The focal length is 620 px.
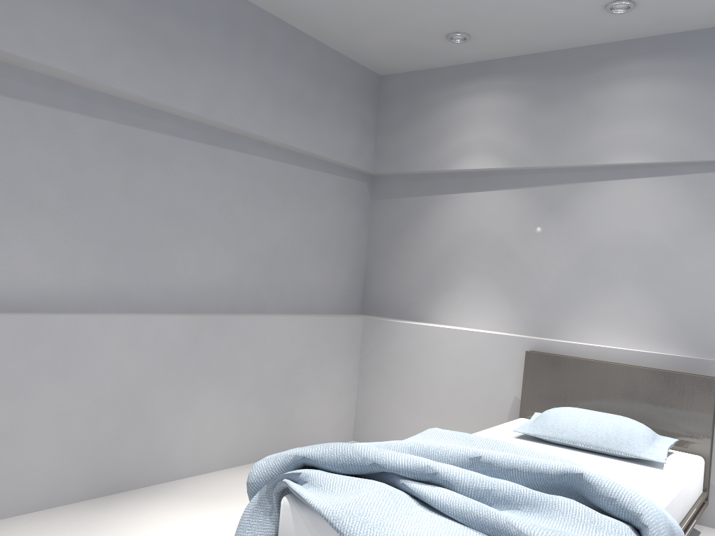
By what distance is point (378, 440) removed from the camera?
4403 millimetres

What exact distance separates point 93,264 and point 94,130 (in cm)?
66

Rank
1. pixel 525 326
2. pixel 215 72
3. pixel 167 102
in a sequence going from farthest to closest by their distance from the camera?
pixel 525 326
pixel 215 72
pixel 167 102

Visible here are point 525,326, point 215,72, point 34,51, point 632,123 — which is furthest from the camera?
point 525,326

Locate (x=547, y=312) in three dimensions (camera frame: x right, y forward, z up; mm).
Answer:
(1221, 3975, -285)

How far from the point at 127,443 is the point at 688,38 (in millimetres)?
3793

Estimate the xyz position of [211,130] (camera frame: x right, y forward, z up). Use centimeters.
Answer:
(-85, 362, 80)

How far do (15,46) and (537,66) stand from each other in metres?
3.01

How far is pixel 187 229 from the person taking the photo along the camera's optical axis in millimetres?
3527

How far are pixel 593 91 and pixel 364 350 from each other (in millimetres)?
2308

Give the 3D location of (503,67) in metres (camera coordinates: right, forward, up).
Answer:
(0.99, 4.18, 1.36)

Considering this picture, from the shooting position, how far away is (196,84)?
3356 mm

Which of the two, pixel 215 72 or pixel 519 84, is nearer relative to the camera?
pixel 215 72

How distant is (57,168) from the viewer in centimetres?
292

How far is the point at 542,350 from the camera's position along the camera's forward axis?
385cm

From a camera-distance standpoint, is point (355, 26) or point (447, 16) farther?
point (355, 26)

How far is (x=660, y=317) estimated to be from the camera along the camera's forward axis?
3572 millimetres

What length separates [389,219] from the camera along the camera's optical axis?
4.78 metres

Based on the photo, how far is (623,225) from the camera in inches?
147

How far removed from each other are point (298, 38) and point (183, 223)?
1.45 m

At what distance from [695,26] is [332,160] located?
2.34 m

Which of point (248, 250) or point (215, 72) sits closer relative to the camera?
point (215, 72)

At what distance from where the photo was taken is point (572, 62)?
3.91 m
